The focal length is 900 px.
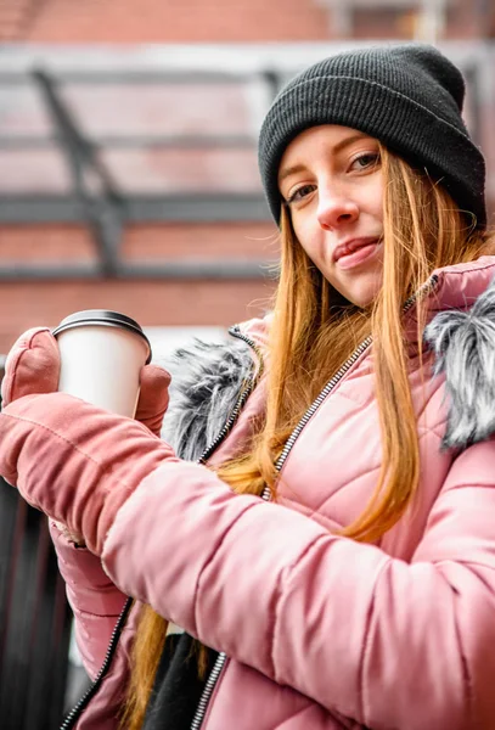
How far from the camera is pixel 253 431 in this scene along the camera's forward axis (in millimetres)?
1294

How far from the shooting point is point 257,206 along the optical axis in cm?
682

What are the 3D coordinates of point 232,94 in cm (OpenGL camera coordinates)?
(-9, 166, -552)

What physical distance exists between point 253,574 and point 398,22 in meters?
7.13

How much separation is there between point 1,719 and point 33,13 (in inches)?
270

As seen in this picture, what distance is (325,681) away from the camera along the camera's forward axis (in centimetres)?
85

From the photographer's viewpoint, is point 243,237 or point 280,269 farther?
point 243,237

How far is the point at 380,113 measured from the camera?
4.34ft

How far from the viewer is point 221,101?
18.4 ft

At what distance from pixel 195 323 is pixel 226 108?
1.87 meters

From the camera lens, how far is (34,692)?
1625 mm

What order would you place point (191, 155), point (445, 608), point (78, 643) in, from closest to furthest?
point (445, 608)
point (78, 643)
point (191, 155)

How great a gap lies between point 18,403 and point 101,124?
5.17 m

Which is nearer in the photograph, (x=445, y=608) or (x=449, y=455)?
(x=445, y=608)

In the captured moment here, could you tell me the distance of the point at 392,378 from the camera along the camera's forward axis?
1.07 metres

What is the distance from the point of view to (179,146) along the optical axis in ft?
20.4

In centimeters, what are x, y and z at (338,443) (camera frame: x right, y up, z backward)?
(11, -9, -106)

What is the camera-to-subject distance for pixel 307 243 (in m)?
1.38

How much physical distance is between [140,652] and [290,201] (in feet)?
2.34

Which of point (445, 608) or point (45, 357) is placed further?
point (45, 357)

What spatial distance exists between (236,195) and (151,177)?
0.66m

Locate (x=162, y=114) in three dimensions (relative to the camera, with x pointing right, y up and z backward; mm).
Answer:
(-546, 1604, -5777)

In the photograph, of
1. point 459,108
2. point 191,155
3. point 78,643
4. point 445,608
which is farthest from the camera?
point 191,155
